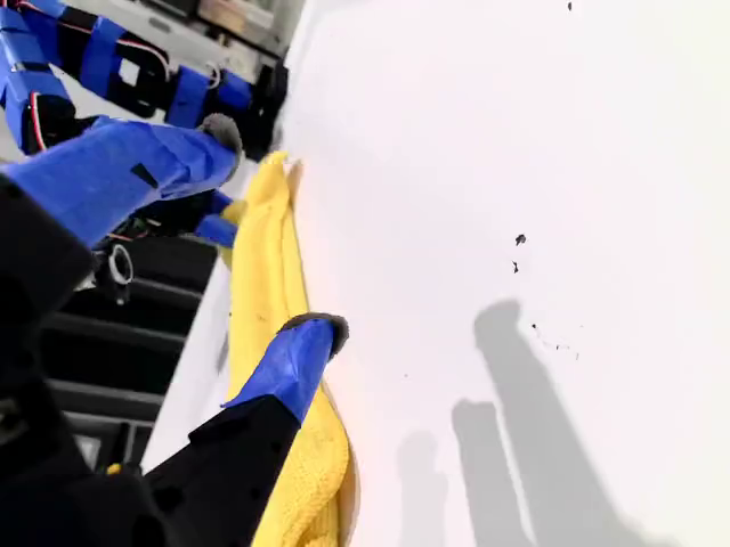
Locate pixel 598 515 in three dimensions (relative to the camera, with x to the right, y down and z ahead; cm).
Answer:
(4.8, 5.1, 10.9)

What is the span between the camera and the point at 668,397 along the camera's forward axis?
0.10 m

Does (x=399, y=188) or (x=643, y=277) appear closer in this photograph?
(x=643, y=277)

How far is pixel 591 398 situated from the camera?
117 mm

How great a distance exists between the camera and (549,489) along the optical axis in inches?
4.78

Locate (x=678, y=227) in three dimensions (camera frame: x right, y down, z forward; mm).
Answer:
(63, -9, 106)

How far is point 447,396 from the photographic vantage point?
159mm

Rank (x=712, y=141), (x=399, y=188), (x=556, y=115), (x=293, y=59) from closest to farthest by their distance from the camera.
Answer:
(x=712, y=141)
(x=556, y=115)
(x=399, y=188)
(x=293, y=59)

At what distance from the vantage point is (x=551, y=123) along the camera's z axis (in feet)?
0.46

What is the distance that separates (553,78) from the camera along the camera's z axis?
14.4 cm

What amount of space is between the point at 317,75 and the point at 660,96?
0.826 feet

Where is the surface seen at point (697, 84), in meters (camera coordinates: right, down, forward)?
(0.067, -0.039, 0.106)

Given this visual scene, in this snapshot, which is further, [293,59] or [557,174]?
[293,59]

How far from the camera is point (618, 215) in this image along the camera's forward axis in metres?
0.12

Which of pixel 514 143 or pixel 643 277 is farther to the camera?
pixel 514 143

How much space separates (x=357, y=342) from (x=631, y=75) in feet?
0.45

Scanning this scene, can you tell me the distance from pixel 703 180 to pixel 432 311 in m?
0.09

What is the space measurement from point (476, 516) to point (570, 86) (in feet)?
0.39

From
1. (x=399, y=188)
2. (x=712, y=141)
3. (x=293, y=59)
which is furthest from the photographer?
(x=293, y=59)

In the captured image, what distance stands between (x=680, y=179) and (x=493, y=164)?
0.200ft

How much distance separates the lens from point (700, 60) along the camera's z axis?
0.11 m

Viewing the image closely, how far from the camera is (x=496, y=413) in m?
0.14

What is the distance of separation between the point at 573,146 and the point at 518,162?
0.76 inches
